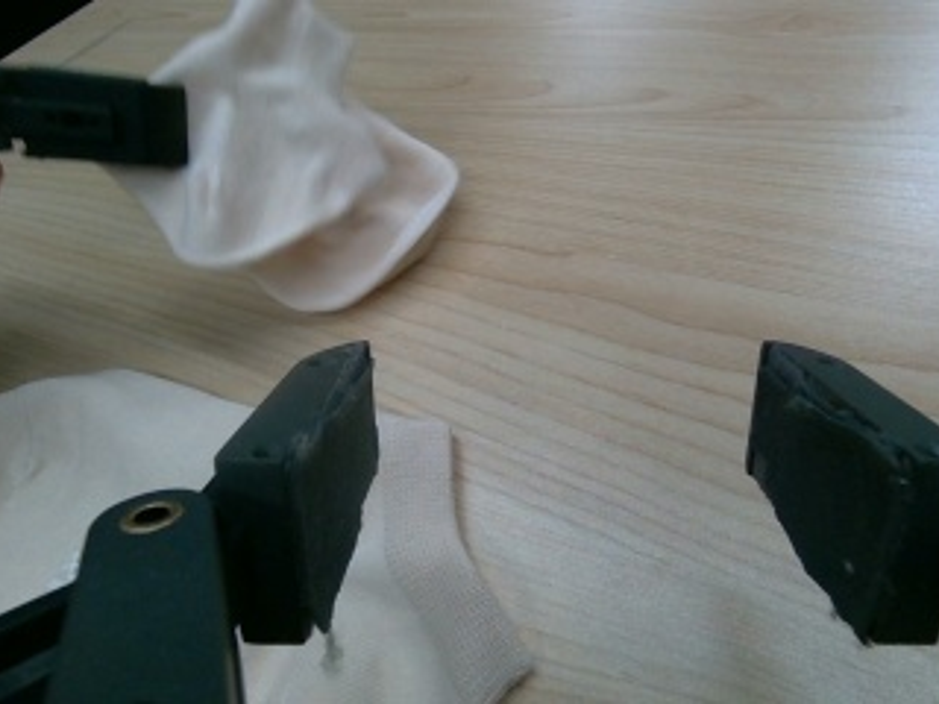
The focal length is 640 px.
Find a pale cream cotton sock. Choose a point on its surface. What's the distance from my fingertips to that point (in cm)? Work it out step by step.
Where the fingertips would meet: pixel (562, 388), depth ≈ 11.2 cm
Pale cream cotton sock: pixel (309, 198), depth ≈ 19.8 cm
Forward = object depth - fingertip depth = 19.8 - 11.2 = 8.6 cm
Right of the fingertips ≈ -7.2 cm
Down from the fingertips ≈ -5.4 cm
Straight-line distance = sqrt(forward^2 + right^2 + down^2) = sqrt(8.6^2 + (-7.2)^2 + (-5.4)^2) = 12.4 cm
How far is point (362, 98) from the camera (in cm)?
30.0
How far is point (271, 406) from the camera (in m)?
0.08
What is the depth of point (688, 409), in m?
0.16
